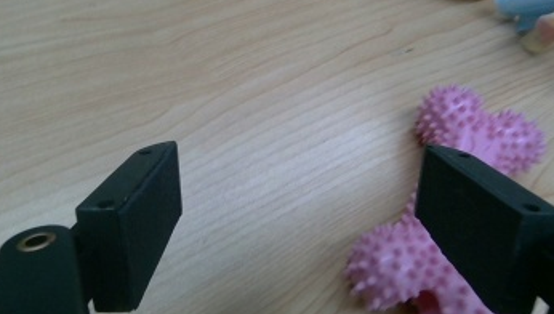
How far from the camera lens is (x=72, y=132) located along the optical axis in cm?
17.0

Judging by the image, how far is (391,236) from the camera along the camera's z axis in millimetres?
129

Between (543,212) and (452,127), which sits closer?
(543,212)

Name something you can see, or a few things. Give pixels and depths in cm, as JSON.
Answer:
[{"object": "bone", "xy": [386, 268], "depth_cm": 12.2}]

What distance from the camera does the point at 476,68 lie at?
223mm

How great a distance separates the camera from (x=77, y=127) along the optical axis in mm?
171

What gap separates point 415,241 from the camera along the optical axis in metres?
0.127

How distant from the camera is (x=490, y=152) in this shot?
0.154 meters

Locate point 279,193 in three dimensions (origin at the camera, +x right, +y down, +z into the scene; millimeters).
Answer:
(1, 17, 165)

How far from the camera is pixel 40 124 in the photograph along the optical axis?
17.0 cm

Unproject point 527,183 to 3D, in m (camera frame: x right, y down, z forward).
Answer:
(0.128, 0.013, 0.181)

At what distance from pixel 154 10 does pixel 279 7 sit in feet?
0.273

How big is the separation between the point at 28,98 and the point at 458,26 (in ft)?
0.897

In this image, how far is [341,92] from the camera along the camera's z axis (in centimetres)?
20.2

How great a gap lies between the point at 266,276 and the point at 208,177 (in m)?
0.053

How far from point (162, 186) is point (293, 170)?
0.308 feet

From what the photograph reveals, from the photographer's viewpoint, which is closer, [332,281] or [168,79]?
[332,281]

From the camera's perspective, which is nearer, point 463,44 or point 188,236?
point 188,236
